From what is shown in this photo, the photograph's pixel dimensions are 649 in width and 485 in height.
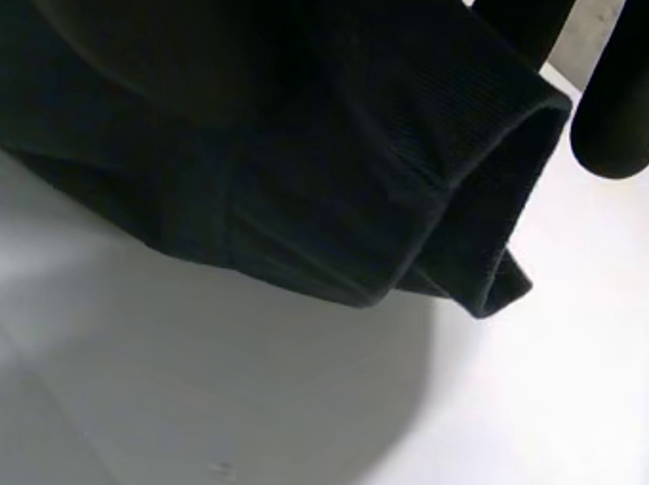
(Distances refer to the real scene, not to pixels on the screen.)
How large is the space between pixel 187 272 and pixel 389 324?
2.57 inches

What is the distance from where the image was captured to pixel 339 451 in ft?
0.63

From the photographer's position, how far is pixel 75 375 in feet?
0.55

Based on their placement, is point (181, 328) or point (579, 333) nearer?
point (181, 328)

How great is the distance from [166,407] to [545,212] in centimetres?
23.7

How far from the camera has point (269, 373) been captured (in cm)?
19.6

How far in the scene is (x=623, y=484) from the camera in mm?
244

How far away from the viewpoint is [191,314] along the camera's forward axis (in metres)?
0.20

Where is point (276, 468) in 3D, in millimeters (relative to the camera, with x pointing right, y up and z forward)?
(-10, -51, 178)

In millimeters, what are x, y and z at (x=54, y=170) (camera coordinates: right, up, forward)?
(-69, 19, 198)

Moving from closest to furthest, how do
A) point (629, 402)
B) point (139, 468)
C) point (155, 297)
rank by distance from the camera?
1. point (139, 468)
2. point (155, 297)
3. point (629, 402)

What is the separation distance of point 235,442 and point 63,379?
0.130 feet

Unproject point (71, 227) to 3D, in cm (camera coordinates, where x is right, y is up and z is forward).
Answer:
(-6.4, 0.4, 19.6)

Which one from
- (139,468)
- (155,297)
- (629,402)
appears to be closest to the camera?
(139,468)

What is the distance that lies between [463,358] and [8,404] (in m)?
0.14

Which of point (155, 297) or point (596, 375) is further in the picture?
point (596, 375)

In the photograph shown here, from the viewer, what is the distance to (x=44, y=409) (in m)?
0.16

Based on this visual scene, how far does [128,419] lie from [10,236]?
54mm

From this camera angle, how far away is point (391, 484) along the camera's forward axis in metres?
0.19

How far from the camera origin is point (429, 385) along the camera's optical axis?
225 millimetres

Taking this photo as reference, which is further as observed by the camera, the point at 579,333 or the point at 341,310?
the point at 579,333

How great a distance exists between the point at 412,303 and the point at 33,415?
0.12 m

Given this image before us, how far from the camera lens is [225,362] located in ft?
0.63
